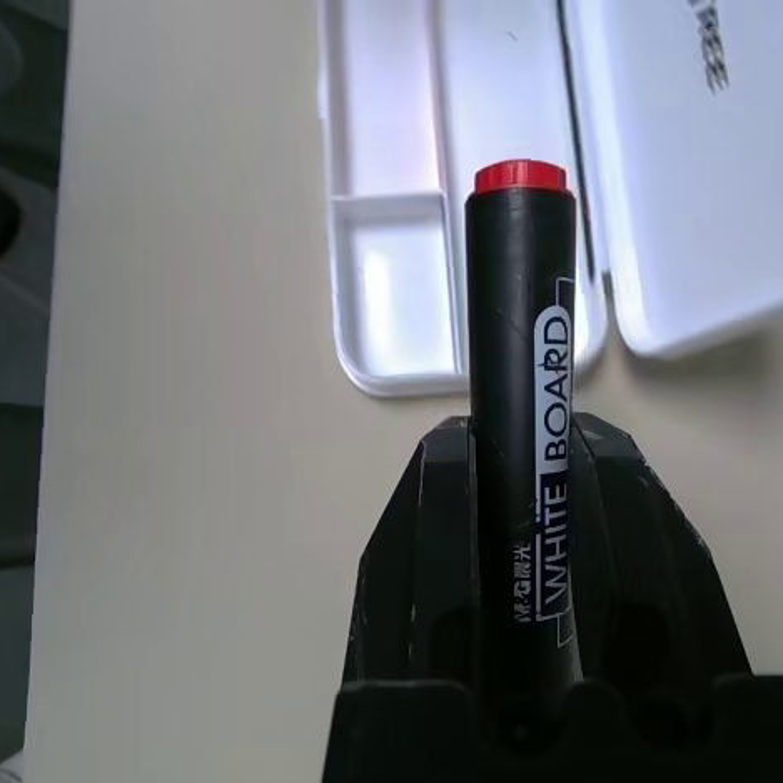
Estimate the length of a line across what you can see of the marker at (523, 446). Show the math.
True size ≈ 1.5 cm
Edge pixels: (476, 446), (568, 446)
Size in pixels = 568 - 476 = 92 px
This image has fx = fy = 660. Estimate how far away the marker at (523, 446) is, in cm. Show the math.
Distance from the camera = focal length * true size / size in pixels = 660 * 1.5 / 92 = 10.8 cm
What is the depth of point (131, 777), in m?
0.186
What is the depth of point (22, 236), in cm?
94.6
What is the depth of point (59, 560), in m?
0.198
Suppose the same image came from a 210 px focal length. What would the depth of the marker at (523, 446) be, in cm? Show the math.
Distance from the camera = focal length * true size / size in pixels = 210 * 1.5 / 92 = 3.4 cm
